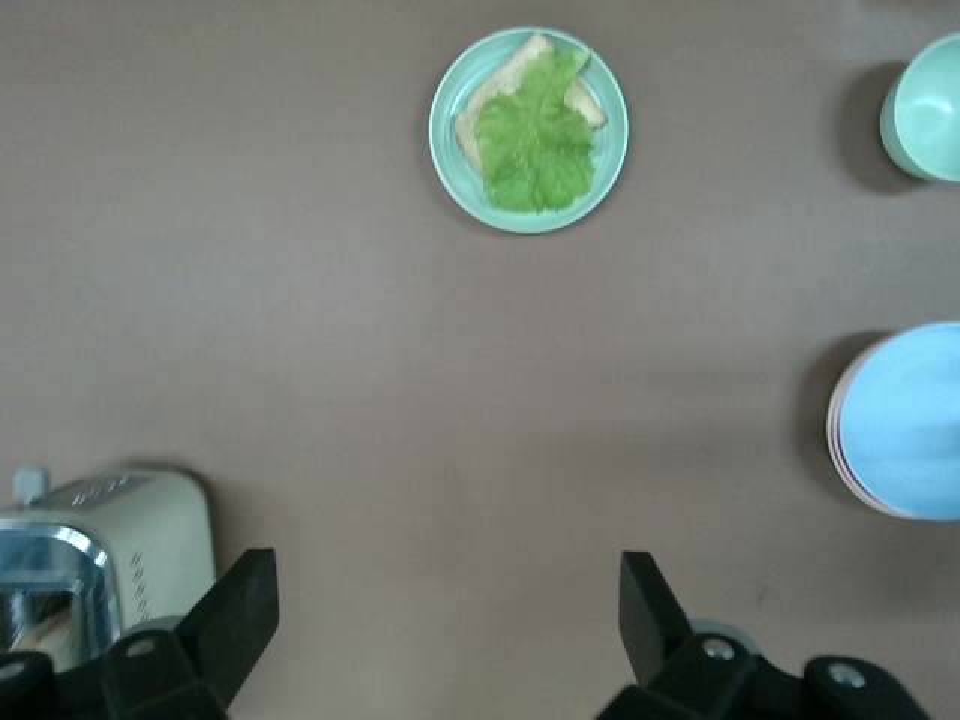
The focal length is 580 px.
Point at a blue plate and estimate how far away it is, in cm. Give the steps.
Position in the image: (482, 59)
Opposite edges: (429, 129), (627, 129)
Size in the image = 627 − 429 = 198 px
Actual size ≈ 20.0 cm
Distance from the camera = focal length × actual size ÷ size in the image = 580 × 20.0 ÷ 198 = 58.6 cm
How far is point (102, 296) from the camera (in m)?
0.614
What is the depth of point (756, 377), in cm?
62.2
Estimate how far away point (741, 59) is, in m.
0.592
